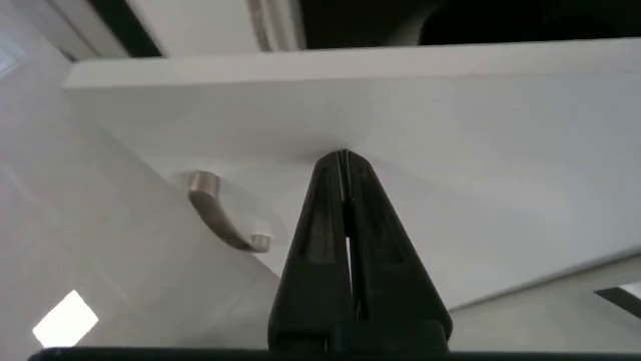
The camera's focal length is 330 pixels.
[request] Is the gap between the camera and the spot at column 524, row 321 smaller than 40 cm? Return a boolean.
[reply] false
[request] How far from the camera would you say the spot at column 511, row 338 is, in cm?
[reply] around 73.8 cm
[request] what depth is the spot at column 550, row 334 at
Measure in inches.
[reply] around 28.8 in
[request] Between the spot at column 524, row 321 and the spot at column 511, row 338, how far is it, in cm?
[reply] around 5.1 cm
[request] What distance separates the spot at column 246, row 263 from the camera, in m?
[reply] around 0.886 m
